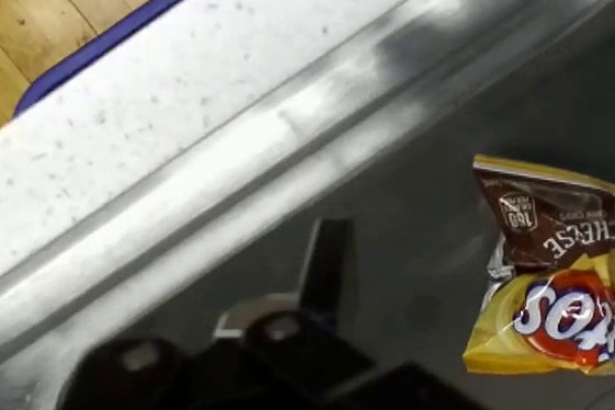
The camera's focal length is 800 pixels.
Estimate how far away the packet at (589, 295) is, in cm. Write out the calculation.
Actual size ~ 9.5 cm
Edge pixels: (586, 372), (596, 179)
Size in pixels = sqrt((596 - 586)**2 + (372 - 179)**2) = 193 px
Distance from the camera = focal length * actual size / size in pixels = 800 * 9.5 / 193 = 39.4 cm
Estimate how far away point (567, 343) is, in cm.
39.0
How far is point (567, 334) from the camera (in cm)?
38.9
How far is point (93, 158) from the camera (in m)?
0.267
